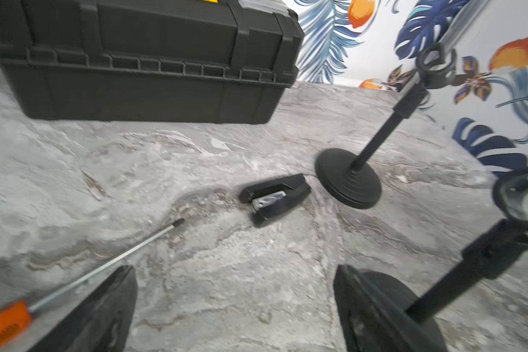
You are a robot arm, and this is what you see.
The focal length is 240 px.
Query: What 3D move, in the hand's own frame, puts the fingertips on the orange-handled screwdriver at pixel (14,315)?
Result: 17.6 centimetres to the left, 11.1 centimetres down and 5.0 centimetres forward
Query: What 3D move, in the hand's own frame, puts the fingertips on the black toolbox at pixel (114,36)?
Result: 13.7 centimetres to the left, 6.6 centimetres up and 22.9 centimetres forward
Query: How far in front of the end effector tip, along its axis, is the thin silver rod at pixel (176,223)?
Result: ~15.3 centimetres
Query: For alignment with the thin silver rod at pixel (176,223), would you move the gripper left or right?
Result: left
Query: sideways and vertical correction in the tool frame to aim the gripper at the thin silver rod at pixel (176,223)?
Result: 7.2 centimetres to the left and 12.0 centimetres down
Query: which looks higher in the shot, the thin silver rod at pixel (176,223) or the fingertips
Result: the thin silver rod at pixel (176,223)
